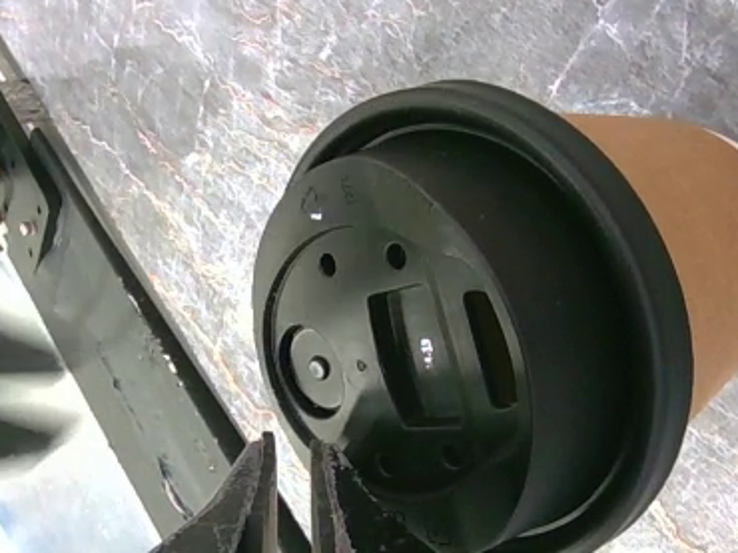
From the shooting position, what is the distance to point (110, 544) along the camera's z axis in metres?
0.529

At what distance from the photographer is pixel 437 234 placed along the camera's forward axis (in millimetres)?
117

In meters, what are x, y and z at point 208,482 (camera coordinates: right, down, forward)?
(-0.085, 0.109, 0.400)

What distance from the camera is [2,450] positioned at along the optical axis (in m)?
0.139

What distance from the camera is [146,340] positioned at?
0.418 m

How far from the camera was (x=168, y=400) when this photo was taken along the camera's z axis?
0.418m

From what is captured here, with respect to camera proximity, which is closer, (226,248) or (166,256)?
(226,248)

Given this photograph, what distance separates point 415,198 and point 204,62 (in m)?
0.236

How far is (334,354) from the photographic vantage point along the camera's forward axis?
0.145 meters

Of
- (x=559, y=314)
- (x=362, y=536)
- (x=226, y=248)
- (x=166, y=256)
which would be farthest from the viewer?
(x=166, y=256)

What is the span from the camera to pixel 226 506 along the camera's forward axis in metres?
0.105

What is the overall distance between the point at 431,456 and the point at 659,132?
0.279 ft

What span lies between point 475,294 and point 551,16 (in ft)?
0.401

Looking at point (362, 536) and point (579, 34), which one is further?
point (579, 34)

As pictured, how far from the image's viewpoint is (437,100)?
13.0 cm

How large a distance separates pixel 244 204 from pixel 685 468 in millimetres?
198

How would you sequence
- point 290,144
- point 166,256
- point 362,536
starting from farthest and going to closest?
point 166,256, point 290,144, point 362,536

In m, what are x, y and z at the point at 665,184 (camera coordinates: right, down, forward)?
(0.053, -0.016, 0.147)

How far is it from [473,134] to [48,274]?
1.401ft

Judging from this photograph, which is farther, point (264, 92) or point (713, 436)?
point (264, 92)

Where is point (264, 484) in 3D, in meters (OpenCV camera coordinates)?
(-0.017, 0.033, 0.121)

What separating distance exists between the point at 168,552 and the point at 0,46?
0.473 metres

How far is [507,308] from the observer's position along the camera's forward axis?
0.365 feet
